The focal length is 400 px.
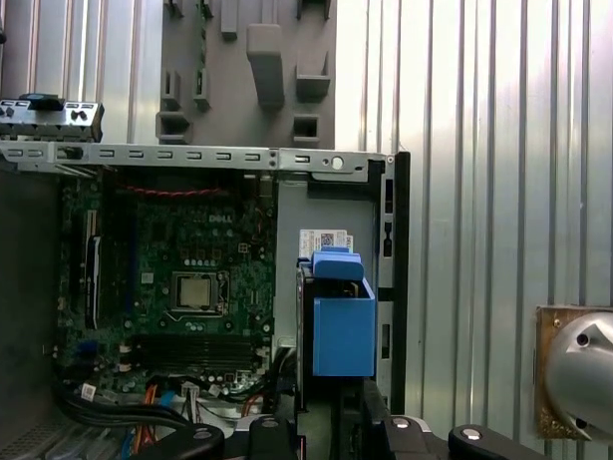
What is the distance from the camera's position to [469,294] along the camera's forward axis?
0.47 metres

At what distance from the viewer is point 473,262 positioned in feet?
1.56

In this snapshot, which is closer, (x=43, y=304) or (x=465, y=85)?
(x=43, y=304)

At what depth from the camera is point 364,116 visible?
48.1cm

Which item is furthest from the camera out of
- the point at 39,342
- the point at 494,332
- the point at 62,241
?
the point at 494,332

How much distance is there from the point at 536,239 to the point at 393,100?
0.806 feet

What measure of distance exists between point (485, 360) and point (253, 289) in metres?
0.29

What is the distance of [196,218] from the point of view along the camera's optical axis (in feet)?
1.48

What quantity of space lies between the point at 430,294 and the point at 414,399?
0.13 m

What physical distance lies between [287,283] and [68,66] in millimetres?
394

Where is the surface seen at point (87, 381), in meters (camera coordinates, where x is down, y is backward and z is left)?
(0.168, -0.428, 0.243)

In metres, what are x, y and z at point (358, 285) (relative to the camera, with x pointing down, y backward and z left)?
(0.019, -0.134, -0.018)

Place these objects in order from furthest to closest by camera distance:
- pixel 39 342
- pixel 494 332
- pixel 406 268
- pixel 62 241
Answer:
pixel 494 332 > pixel 62 241 > pixel 39 342 > pixel 406 268

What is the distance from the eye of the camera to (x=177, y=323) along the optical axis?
0.44 meters

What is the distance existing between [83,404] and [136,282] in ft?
0.43

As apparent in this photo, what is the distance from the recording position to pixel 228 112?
46.5 centimetres

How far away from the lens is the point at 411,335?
47.1cm

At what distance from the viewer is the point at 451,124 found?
484 mm

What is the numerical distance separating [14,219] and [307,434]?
15.02 inches

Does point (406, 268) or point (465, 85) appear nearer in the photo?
point (406, 268)

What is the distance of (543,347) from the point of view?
1.527ft

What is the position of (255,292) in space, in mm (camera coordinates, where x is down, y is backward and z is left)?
(72, -449, 58)

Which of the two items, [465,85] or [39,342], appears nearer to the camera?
[39,342]
